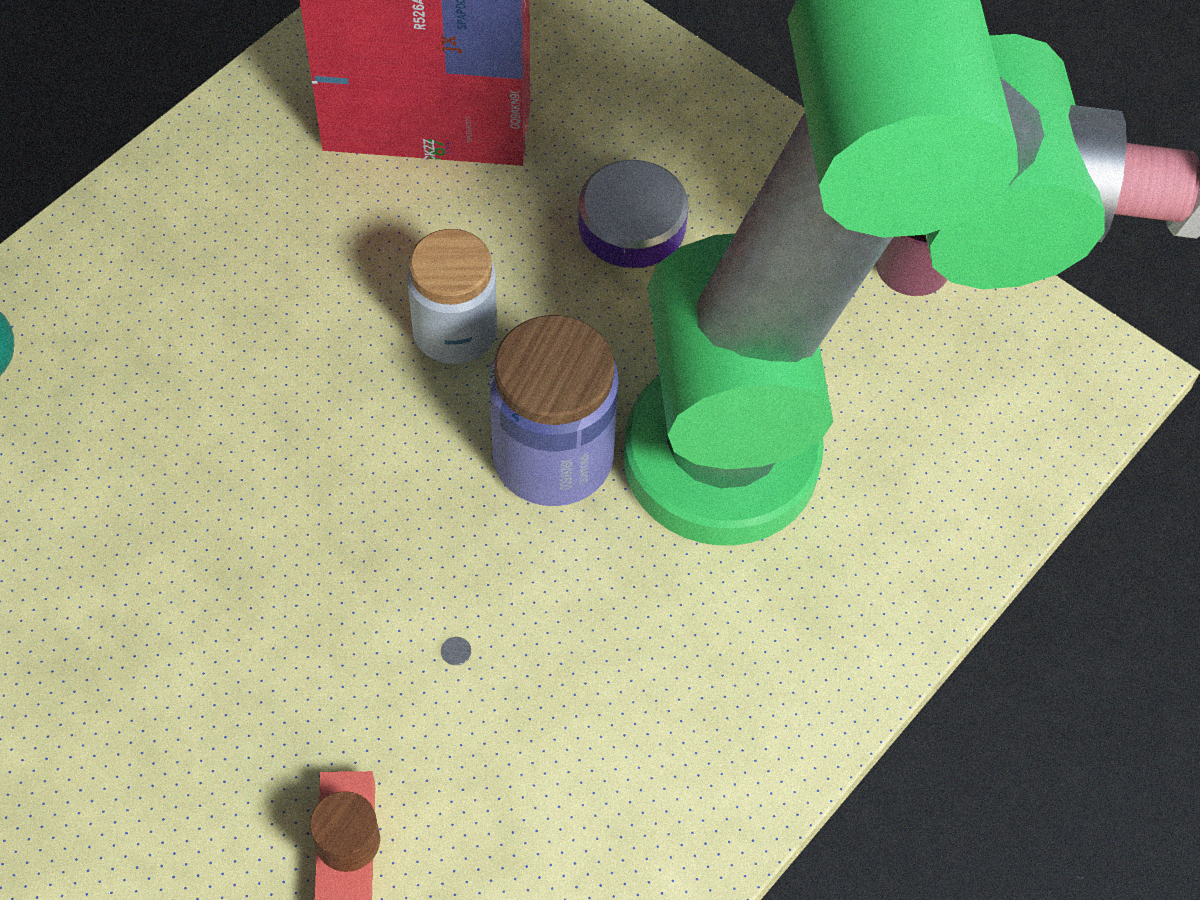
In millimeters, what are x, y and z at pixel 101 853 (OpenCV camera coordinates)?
(-327, 265, 1302)

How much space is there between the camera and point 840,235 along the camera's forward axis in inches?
45.43

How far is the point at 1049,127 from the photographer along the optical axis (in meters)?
1.211

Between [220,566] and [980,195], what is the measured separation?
24.13 inches

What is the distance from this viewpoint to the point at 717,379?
1264 mm

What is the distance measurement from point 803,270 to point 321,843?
0.466 metres

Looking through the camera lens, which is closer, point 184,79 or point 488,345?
point 488,345

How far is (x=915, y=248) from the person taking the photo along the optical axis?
1467 mm

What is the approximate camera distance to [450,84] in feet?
4.951

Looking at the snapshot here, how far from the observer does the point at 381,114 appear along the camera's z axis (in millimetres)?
1546

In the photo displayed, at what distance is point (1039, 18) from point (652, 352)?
1.224 meters

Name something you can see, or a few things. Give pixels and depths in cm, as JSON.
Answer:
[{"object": "jar", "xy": [553, 410], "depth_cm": 132.8}]

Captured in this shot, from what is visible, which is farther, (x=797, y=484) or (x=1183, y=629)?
(x=1183, y=629)

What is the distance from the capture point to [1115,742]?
2029mm

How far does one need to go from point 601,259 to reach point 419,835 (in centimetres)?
47.9

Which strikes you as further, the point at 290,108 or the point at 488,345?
the point at 290,108

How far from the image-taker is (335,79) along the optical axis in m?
1.514

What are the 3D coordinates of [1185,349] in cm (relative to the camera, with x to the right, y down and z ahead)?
(67.0, -11.5, 226.9)
